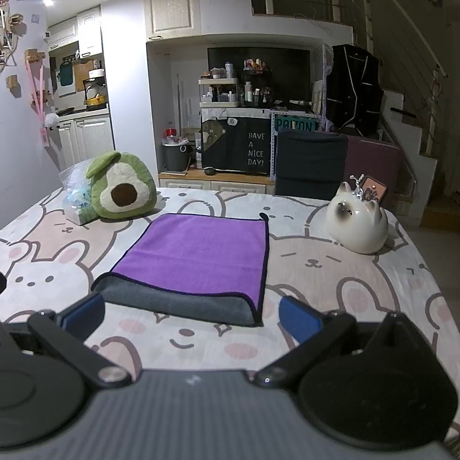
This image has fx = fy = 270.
Would a hand coming straight in from the left edge of the frame pass the green avocado plush's horizontal position before reaching the white cat-shaped ceramic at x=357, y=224's?
Answer:
yes
If this shot were printed on clear film and looked at from the front, would the green avocado plush appear on the right or left of the white cat-shaped ceramic?
Answer:
left
Would the plastic bag at x=79, y=211 sit on the right once the photo is rotated through 180 degrees?
Answer:
yes
